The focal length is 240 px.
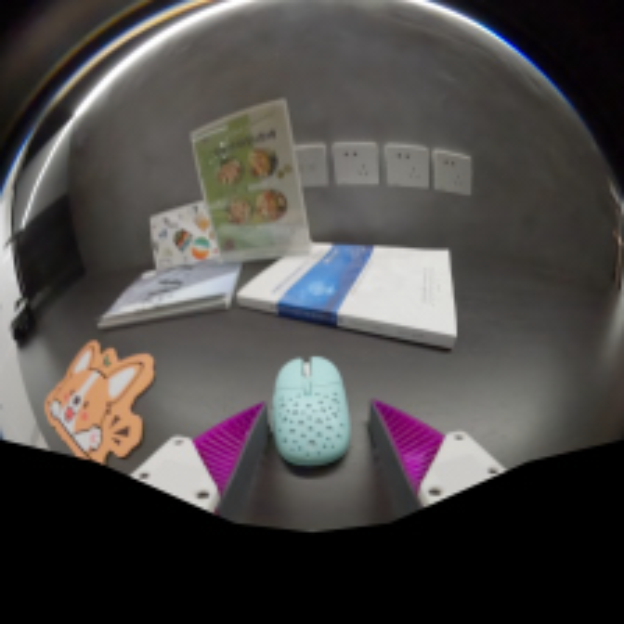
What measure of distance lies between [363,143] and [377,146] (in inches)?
1.10

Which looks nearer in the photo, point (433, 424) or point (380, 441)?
point (380, 441)

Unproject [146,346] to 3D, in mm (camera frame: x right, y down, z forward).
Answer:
(-245, 53, 296)

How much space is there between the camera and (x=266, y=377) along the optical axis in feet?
0.79

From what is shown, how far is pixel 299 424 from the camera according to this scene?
15.3 centimetres

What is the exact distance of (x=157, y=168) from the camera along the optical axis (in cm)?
47.1

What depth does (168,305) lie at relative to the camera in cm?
35.4

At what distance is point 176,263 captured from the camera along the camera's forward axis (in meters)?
0.55

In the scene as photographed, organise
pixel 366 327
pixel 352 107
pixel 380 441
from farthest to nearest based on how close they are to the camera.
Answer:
pixel 352 107
pixel 366 327
pixel 380 441

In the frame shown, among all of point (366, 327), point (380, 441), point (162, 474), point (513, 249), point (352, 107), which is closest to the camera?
point (162, 474)

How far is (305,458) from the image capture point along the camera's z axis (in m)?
0.14

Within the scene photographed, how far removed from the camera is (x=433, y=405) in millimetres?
189

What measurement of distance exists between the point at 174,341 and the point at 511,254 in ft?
2.32

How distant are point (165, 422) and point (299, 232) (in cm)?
37.9

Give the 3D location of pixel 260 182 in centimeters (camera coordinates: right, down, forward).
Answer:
(-9.6, -23.7, 39.8)

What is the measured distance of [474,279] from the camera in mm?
371

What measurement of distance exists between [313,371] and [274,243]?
0.33 metres

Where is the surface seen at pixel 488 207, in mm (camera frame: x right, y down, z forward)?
(384, -226, 386)

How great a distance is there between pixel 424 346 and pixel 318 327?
0.13 meters

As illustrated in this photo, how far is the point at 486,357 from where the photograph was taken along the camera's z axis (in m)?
0.22

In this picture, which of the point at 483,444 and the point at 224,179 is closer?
the point at 483,444
